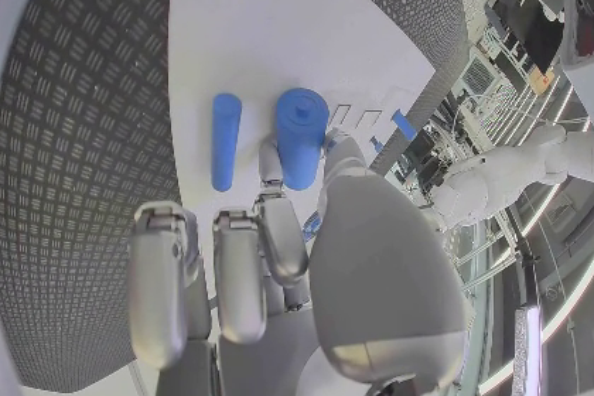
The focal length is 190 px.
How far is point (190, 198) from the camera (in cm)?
11.8
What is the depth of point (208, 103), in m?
0.08
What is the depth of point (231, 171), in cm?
10.6
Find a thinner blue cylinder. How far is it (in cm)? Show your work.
Position in the image: (225, 140)
Opposite edges: (222, 191), (227, 94)
Span in pixels = √((227 - 222)² + (191 - 94)²) = 97 px
Physical span ≈ 4.9 cm
Distance = focal length × physical span / span in pixels = 190 × 4.9 / 97 = 9.6 cm
